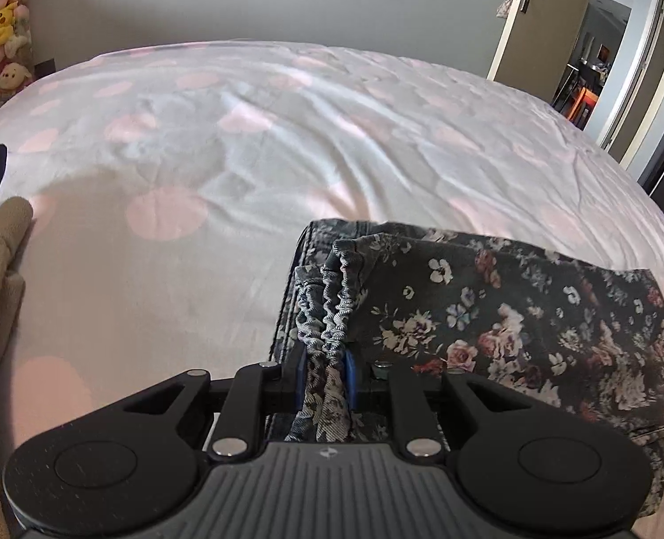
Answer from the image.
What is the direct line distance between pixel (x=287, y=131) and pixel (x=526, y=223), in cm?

28.8

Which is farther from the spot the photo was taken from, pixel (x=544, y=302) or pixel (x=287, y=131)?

pixel (x=287, y=131)

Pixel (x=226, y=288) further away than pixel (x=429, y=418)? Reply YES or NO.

YES

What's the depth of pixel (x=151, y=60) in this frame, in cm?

50.6

